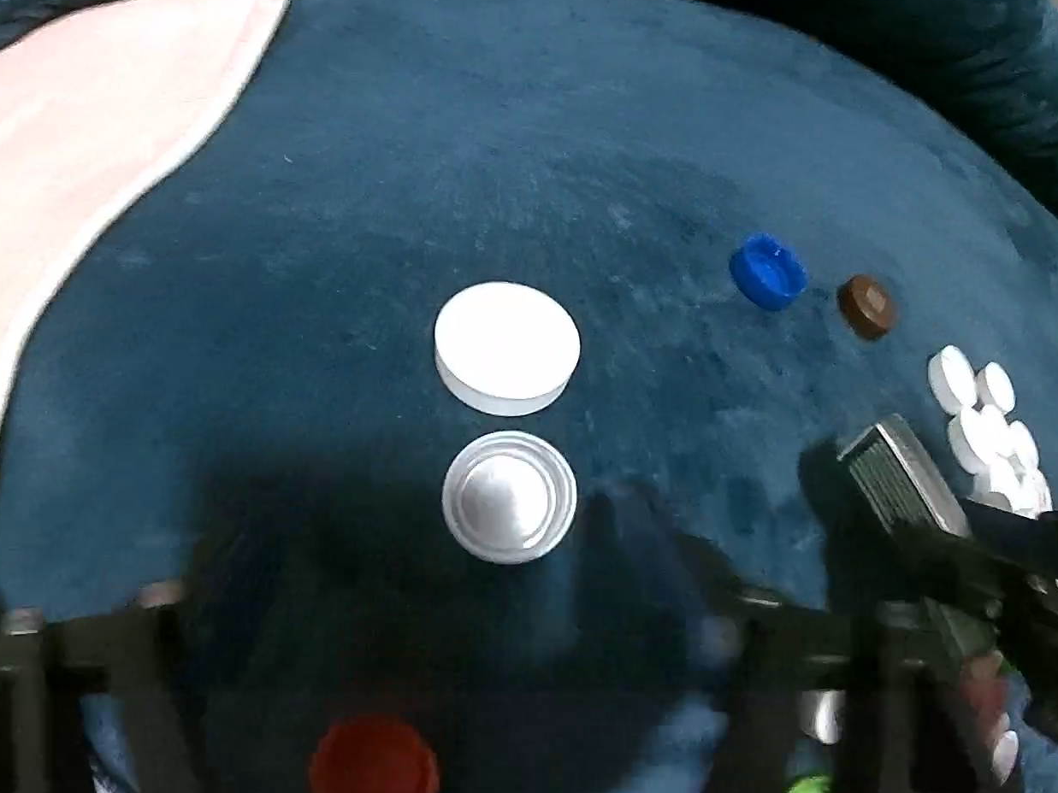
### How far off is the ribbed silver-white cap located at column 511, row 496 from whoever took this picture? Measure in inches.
4.8

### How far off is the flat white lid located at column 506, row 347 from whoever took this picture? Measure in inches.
5.3

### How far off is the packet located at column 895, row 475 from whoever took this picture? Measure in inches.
4.3

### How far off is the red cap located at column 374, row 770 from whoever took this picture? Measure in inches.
3.4

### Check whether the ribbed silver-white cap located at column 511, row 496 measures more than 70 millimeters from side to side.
No.

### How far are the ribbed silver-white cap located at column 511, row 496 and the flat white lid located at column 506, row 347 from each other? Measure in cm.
3.7

